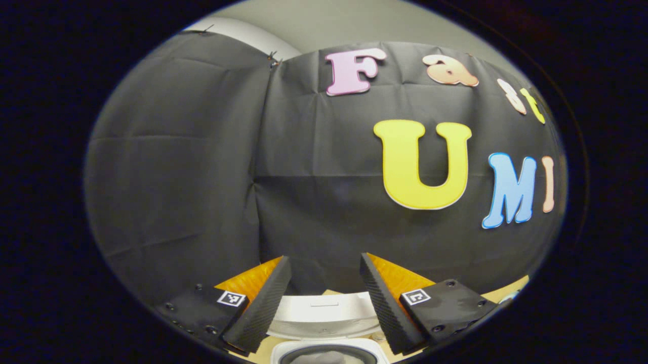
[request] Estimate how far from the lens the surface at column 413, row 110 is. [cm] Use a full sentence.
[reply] In camera coordinates, the surface at column 413, row 110 has a depth of 46.3 cm.
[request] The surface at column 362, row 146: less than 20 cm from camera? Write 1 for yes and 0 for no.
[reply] 0
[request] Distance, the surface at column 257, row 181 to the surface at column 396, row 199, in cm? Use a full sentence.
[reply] The straight-line distance between the surface at column 257, row 181 and the surface at column 396, row 199 is 58.5 cm.
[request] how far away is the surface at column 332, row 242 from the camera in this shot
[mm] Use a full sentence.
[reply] The surface at column 332, row 242 has a depth from the camera of 579 mm.
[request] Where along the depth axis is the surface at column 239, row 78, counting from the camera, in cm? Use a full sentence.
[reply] The range from the camera to the surface at column 239, row 78 is 55.2 cm.
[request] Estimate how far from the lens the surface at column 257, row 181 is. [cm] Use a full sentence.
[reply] Looking through the camera, the surface at column 257, row 181 is about 70.1 cm away.
